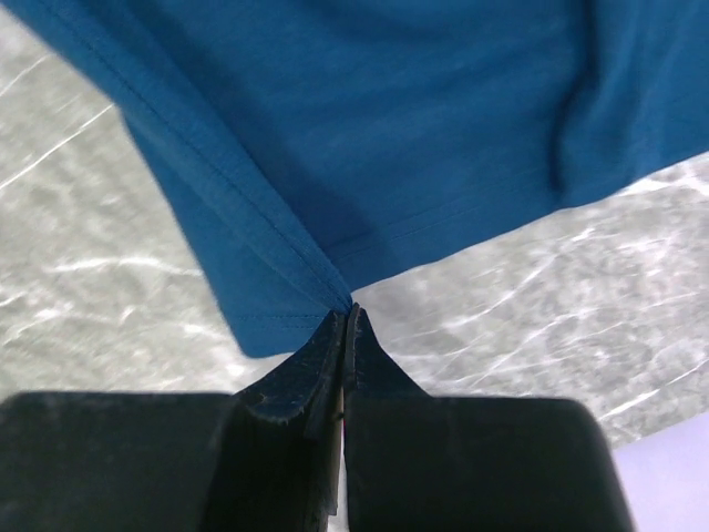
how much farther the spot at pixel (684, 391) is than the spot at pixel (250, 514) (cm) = 22.6
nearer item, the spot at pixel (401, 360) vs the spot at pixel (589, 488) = spot at pixel (589, 488)
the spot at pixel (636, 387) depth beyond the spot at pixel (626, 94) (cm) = 10.7
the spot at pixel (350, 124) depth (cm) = 16.2
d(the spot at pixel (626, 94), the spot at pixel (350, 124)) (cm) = 9.8
